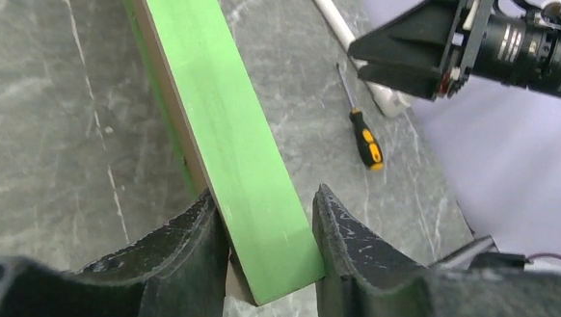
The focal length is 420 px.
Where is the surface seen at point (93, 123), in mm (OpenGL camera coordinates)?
(-180, 34, -403)

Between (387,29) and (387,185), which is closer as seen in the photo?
(387,29)

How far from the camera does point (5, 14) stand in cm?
39.5

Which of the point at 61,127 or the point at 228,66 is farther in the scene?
the point at 61,127

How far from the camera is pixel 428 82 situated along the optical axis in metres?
0.407

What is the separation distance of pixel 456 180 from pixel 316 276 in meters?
0.772

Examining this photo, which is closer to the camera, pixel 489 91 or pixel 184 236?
pixel 184 236

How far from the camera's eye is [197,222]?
0.104 metres

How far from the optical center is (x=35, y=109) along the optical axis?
0.376 m

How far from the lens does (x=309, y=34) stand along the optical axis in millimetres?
699

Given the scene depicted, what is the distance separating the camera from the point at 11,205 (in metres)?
0.336

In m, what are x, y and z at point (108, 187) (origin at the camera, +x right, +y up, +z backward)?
(-0.158, -0.026, -0.387)

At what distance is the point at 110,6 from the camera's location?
472 mm

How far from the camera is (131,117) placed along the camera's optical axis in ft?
1.415

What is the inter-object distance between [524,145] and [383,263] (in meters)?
0.756

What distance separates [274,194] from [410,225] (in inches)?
22.26

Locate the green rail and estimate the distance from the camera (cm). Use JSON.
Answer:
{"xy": [213, 100], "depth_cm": 12.9}

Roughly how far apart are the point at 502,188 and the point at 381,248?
2.516 feet
